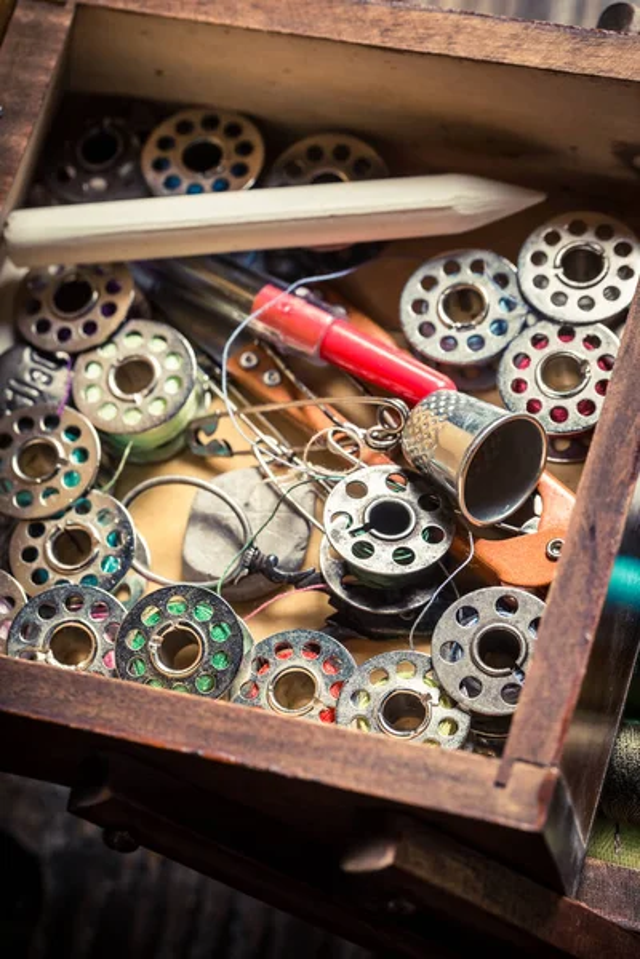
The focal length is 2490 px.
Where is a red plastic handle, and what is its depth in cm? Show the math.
Location: (344, 346)
Opposite edges: (253, 302), (453, 389)
Size in pixels = √((453 − 253)² + (389 − 302)²) = 218 px
Actual size ≈ 3.4 cm
Distance = focal length × actual size ÷ size in pixels = 2490 × 3.4 ÷ 218 = 38.8 cm
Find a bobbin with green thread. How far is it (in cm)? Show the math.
Location: (141, 389)
Opposite edges: (133, 320), (149, 461)
Size in pixels = √((149 − 133)² + (461 − 320)²) = 142 px
Actual size ≈ 2.2 cm
Distance = focal length × actual size ÷ size in pixels = 2490 × 2.2 ÷ 142 = 38.6 cm
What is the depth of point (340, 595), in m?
0.369
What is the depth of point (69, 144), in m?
0.409
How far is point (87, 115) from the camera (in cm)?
41.2
